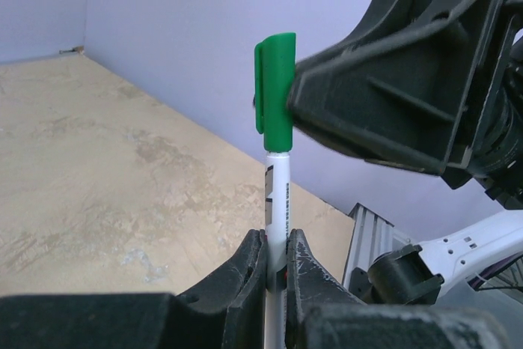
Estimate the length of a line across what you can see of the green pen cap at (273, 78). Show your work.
Real size ~ 4.1 cm
Endpoints: (271, 151), (275, 34)
Size in pixels = sqrt((275 - 271)**2 + (151 - 34)**2) = 117 px
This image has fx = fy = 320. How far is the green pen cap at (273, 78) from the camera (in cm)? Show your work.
Depth = focal length * real size / size in pixels = 320 * 4.1 / 117 = 11.2 cm
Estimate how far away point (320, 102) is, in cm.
11.2
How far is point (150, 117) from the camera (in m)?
0.645
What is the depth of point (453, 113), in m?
0.140
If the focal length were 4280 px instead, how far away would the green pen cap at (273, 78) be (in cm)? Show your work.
Depth = focal length * real size / size in pixels = 4280 * 4.1 / 117 = 150.0 cm
